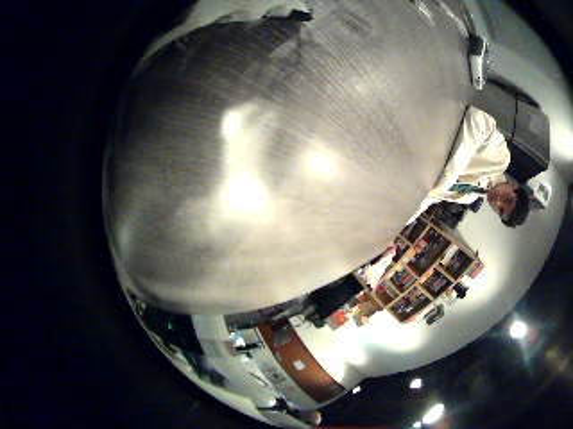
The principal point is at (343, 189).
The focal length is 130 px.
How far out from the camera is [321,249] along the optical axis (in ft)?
0.553

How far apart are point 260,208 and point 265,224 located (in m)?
0.017

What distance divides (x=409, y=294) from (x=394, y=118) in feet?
7.769

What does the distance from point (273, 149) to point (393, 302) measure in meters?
2.409

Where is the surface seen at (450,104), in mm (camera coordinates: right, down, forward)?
(218, -173, 197)

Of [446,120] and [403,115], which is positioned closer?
[403,115]

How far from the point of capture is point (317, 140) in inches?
3.47

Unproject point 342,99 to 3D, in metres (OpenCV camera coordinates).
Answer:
(0.000, -0.062, 0.082)

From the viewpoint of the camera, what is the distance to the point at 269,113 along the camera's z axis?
61 millimetres

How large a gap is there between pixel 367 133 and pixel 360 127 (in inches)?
0.42

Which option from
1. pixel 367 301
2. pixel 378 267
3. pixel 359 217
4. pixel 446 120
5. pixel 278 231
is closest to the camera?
pixel 278 231

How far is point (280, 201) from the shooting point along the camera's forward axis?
0.095 meters

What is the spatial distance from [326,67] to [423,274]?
2.188 m

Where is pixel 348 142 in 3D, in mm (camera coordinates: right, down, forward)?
(4, -38, 105)

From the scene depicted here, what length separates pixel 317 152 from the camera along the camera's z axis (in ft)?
0.307

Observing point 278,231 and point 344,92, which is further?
point 278,231

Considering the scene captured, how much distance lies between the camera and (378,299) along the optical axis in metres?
1.715

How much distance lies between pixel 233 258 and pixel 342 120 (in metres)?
0.149

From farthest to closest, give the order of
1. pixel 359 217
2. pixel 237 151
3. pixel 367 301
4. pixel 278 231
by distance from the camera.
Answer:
pixel 367 301 → pixel 359 217 → pixel 278 231 → pixel 237 151

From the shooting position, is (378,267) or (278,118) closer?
(278,118)

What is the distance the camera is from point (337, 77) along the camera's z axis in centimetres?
7.1

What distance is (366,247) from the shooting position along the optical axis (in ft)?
0.931

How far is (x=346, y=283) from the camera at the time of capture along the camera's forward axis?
6.565ft
